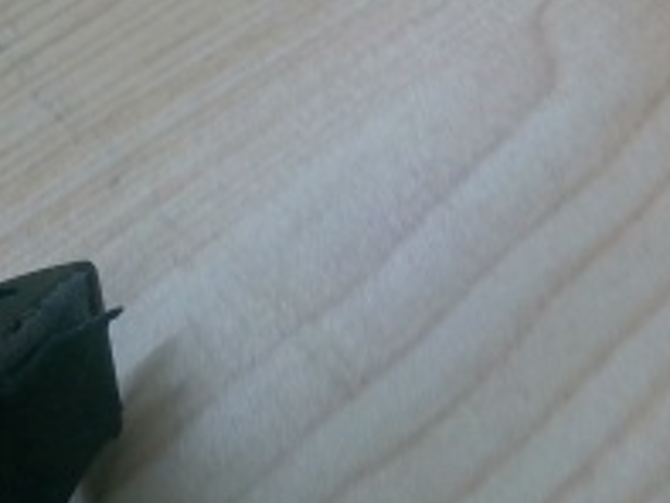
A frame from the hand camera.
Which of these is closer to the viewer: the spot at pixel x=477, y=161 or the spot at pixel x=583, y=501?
the spot at pixel x=583, y=501
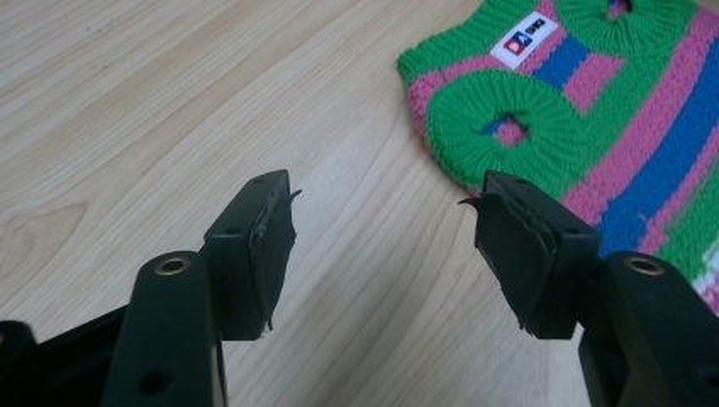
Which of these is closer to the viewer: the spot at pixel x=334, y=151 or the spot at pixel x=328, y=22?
the spot at pixel x=334, y=151
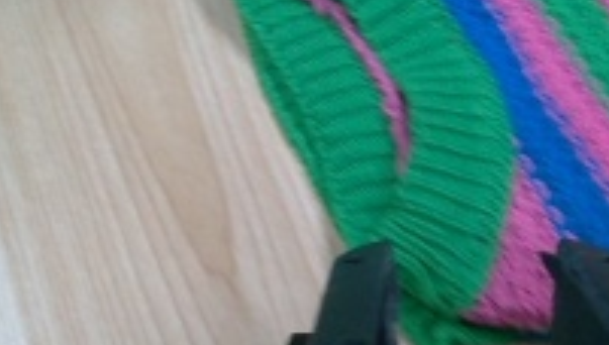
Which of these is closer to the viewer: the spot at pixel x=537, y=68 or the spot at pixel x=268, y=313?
the spot at pixel x=268, y=313
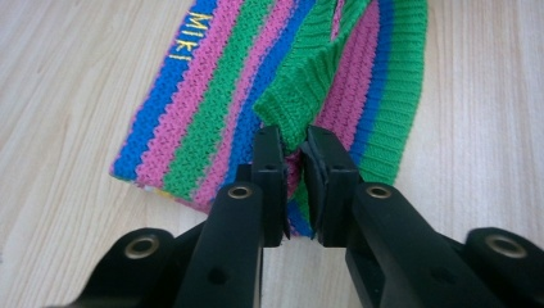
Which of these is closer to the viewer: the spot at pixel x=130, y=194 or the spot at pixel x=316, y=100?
the spot at pixel x=316, y=100
